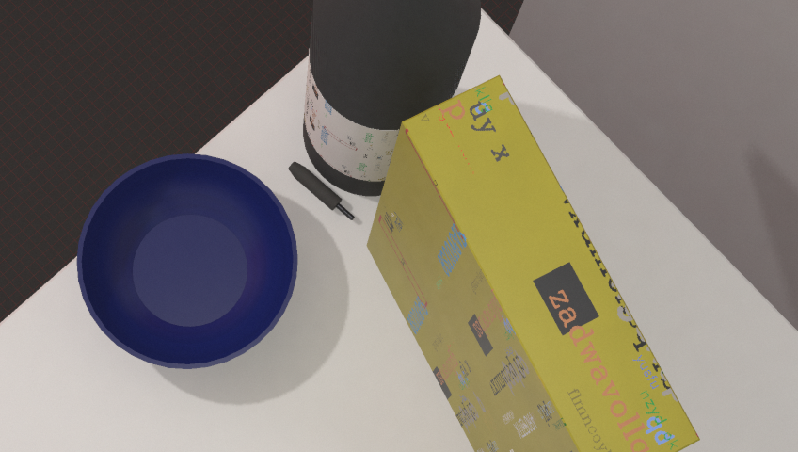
Work out how far the plug near (x=318, y=188) is from the camera's viewpoint. Tell me briefly. Maybe 42.4 inches.
Give me the range from the camera to the bowl near (x=187, y=261). Answer in a sentence. The depth is 41.9 inches.
Let me know whether pixel (x=797, y=209) is farther from the camera than 110 inches. no
What's the distance from my viewpoint to pixel (x=534, y=289)? Tell me briefly. Somewhere near 31.1 inches.
So how far away from us is pixel (x=702, y=211) in this picture? Tell me briefly. 65.7 inches or so.
